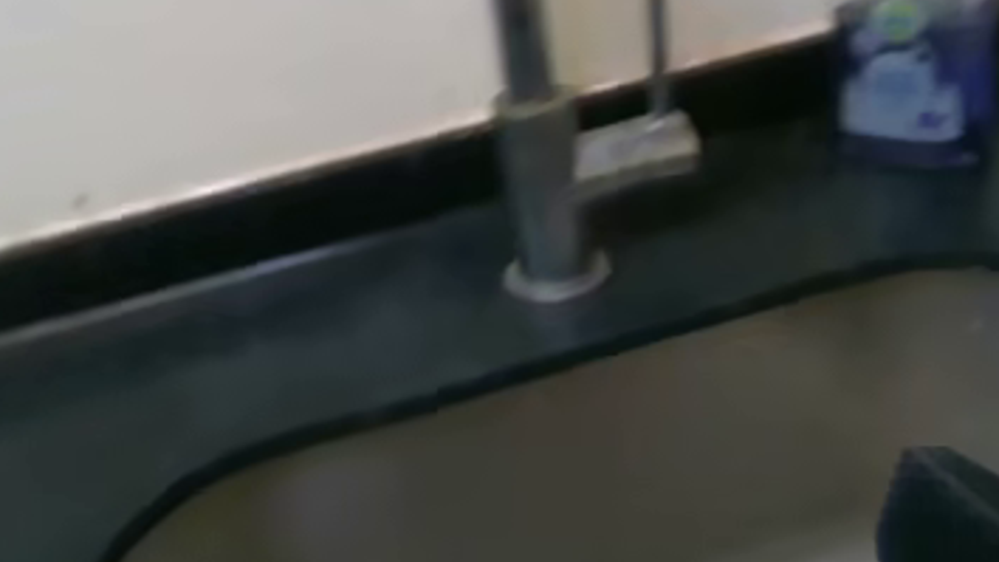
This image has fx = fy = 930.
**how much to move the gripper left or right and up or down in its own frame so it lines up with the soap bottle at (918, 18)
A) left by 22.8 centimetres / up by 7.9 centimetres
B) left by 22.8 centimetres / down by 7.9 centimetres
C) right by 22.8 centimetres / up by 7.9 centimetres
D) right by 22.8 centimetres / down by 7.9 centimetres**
D

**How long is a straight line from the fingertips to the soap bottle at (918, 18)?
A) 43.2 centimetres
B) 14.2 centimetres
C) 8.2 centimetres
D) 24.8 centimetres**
A

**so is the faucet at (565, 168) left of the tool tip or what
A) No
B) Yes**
A

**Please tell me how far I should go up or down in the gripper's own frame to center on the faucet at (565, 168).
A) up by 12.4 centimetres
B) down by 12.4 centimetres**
B

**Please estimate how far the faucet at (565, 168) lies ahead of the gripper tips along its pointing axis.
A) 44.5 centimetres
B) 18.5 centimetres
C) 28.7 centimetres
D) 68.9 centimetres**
C

